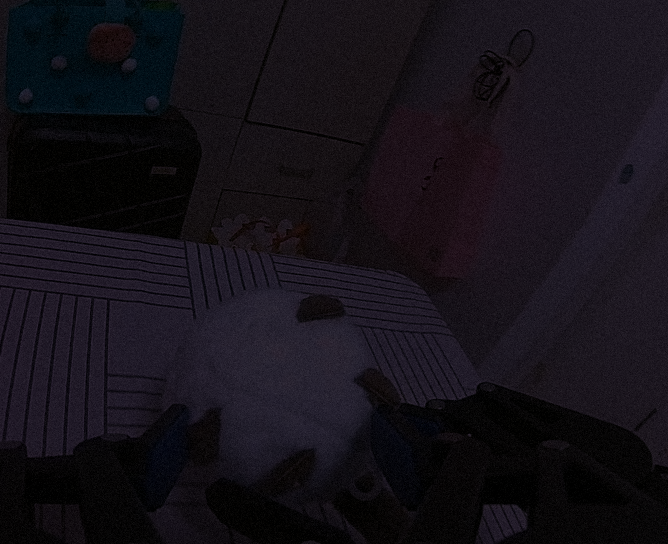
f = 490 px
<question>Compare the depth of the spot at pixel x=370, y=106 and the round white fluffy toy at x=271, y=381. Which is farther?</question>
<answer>The spot at pixel x=370, y=106</answer>
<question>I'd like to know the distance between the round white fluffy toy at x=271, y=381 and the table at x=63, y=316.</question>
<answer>Approximately 6.9 inches</answer>
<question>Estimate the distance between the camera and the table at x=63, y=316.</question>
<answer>Approximately 10.0 inches</answer>
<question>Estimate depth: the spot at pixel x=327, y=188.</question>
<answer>Approximately 51.3 inches</answer>
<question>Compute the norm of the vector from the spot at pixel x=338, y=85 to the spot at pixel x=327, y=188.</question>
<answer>Approximately 11.6 inches</answer>
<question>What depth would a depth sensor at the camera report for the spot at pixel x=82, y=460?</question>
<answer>Approximately 3.4 inches</answer>
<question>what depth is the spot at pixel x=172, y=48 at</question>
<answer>Approximately 29.4 inches</answer>
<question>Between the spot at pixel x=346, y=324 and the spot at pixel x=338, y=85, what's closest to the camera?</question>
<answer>The spot at pixel x=346, y=324</answer>
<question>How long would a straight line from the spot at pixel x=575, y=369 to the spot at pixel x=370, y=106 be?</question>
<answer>Approximately 30.8 inches</answer>
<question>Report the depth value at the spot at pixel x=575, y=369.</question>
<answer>Approximately 36.2 inches</answer>
